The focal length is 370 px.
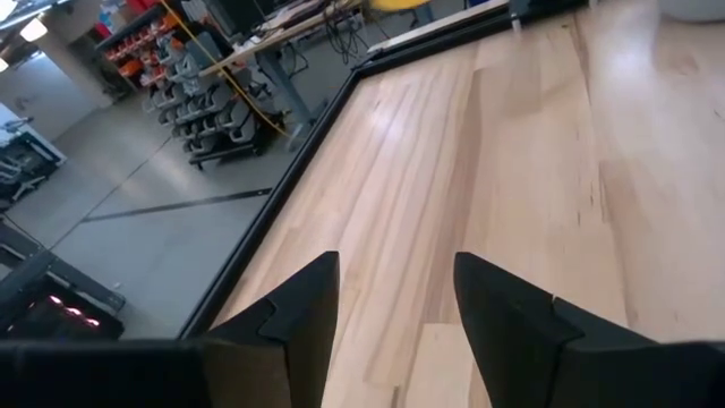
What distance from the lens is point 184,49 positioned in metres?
2.89

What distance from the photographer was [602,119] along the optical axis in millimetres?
374

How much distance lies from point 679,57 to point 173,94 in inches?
152.86

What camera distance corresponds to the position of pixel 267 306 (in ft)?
0.24

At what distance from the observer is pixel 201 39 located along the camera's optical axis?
2619 mm

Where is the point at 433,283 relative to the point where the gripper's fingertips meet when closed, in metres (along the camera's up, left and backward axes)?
(-0.048, -0.050, -0.215)

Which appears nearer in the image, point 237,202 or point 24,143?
point 237,202

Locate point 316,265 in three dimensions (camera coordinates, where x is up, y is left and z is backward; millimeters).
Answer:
(-15, 13, -96)

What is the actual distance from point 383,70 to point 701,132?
22.56 inches

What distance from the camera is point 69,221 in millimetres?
4423

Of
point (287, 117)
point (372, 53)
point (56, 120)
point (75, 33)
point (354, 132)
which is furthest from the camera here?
point (56, 120)

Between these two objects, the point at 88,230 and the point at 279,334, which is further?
the point at 88,230

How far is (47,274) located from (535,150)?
303.2cm

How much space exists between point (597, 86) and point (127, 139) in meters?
6.35

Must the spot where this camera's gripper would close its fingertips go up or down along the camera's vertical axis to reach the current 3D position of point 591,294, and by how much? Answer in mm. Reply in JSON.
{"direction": "down", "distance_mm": 41}

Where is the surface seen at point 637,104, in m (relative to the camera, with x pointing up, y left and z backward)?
(0.104, -0.275, -0.367)

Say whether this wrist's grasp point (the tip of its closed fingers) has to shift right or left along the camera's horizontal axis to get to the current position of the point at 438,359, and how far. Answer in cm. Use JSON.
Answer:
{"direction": "right", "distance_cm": 4.4}

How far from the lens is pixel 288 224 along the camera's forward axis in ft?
1.68

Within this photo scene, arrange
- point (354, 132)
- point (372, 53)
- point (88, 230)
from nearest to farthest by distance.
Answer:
point (354, 132) < point (372, 53) < point (88, 230)

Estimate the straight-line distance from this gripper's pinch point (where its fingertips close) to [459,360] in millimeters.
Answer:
189

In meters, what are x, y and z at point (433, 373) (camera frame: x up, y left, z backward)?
(-0.120, -0.049, -0.266)

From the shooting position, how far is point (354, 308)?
345 mm

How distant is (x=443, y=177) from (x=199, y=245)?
276.8 centimetres

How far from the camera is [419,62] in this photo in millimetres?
714

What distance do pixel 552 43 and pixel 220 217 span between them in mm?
2901

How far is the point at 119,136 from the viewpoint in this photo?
5471mm
